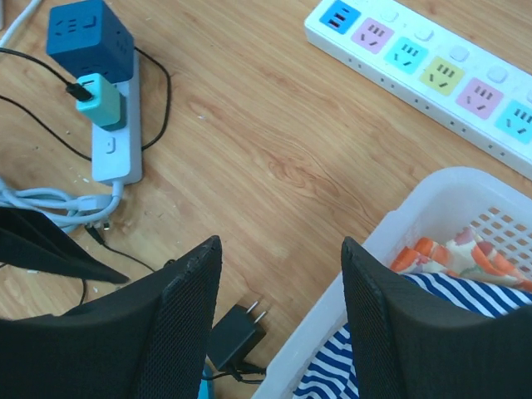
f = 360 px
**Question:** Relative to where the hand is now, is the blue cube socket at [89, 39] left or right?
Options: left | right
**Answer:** left

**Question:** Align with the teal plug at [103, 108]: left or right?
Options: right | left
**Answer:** left

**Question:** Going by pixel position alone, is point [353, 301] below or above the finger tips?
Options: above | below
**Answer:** below

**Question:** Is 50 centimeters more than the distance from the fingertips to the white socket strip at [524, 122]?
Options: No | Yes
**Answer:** Yes

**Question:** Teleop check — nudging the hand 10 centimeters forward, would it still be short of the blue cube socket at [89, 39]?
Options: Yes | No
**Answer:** Yes

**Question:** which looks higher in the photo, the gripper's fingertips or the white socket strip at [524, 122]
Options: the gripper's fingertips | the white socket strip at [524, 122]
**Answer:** the white socket strip at [524, 122]

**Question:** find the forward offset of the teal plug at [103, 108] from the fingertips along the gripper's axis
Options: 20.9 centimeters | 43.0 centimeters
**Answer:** 20.9 centimeters

